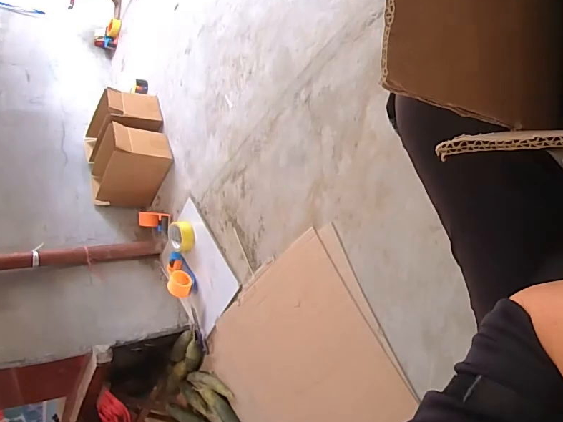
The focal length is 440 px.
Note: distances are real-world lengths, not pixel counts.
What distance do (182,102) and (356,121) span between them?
85.3cm

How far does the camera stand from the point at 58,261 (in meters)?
1.397

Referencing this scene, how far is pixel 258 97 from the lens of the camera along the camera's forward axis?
1.241 metres

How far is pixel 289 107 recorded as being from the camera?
1.147 metres

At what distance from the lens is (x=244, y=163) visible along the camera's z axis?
4.259 feet

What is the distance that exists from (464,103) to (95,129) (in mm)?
1659

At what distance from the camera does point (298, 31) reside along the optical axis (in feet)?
3.681

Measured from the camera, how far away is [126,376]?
2.232 metres

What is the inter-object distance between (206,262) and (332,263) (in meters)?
0.557

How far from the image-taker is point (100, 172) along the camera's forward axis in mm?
1589

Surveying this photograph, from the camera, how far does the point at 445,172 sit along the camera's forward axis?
38.3 cm

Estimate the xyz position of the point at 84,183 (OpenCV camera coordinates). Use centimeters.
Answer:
(-81.5, -9.1, 166.0)

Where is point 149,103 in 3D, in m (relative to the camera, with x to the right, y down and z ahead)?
(-0.569, -0.410, 1.732)

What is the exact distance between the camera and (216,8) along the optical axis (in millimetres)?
1463

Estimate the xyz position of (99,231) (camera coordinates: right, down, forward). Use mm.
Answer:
(-719, 85, 1600)
